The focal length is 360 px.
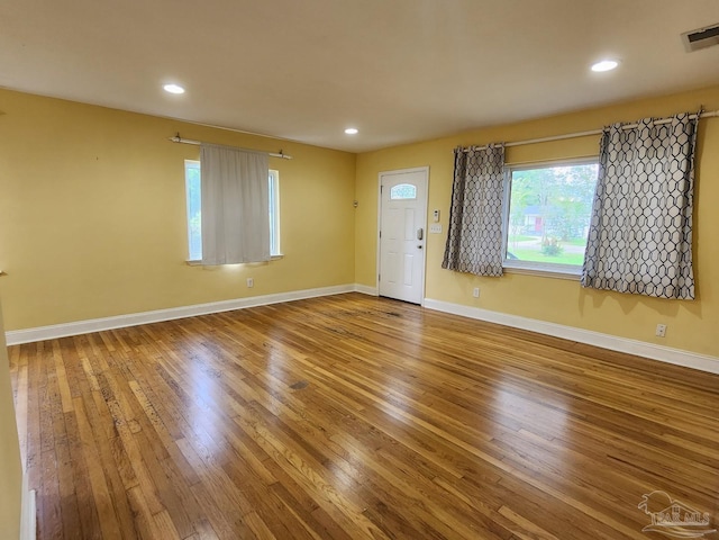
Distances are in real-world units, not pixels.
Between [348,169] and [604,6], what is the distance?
4.69m

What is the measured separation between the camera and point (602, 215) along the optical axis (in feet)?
12.2

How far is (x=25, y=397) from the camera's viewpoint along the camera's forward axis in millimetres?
2619

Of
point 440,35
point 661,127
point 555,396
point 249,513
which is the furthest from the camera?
point 661,127

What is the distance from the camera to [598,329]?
3914 mm

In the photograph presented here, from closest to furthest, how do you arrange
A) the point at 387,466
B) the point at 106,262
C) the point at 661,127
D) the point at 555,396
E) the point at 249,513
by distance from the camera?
the point at 249,513
the point at 387,466
the point at 555,396
the point at 661,127
the point at 106,262

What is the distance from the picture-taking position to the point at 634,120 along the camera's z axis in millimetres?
3527

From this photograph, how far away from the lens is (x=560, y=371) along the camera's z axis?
3229mm

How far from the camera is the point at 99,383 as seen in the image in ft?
9.47

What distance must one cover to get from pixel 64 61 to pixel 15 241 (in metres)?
1.94

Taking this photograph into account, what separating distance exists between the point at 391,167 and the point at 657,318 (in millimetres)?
3994

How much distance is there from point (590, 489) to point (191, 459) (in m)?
2.08

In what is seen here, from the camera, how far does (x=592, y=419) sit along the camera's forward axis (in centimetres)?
246

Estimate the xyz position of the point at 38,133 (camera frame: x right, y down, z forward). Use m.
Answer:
(-3.23, -1.37, 3.63)

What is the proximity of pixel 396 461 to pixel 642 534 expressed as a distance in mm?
1107

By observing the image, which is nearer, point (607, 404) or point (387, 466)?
point (387, 466)

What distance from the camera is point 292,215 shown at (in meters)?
5.75

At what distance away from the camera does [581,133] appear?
3838 millimetres

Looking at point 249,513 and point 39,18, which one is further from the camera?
point 39,18

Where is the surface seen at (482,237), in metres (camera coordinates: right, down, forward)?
(1.61, -0.42, 4.73)

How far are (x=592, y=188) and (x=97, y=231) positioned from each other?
215 inches

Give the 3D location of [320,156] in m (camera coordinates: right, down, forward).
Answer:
(-0.64, -1.88, 6.00)

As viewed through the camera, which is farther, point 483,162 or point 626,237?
point 483,162
